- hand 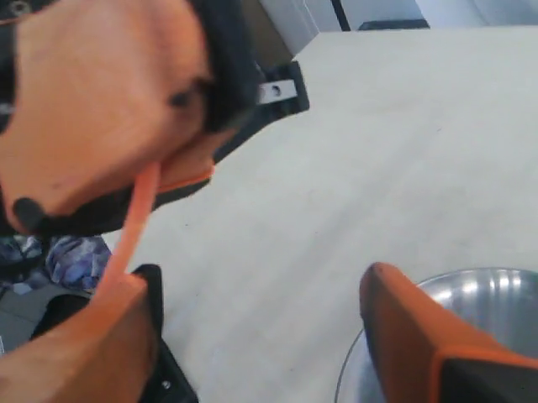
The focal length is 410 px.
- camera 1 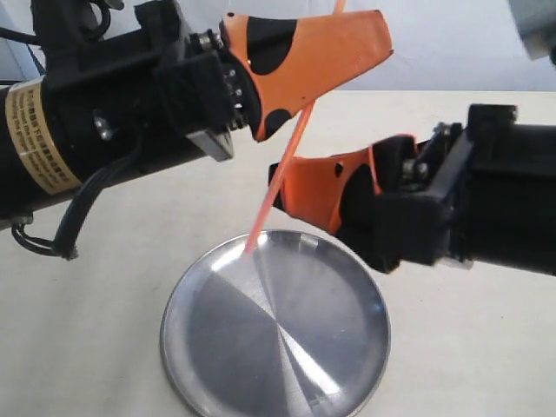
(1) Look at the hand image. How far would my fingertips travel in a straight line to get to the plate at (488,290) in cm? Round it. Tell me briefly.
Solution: Distance from the fingertips to the plate at (488,290): 35 cm.
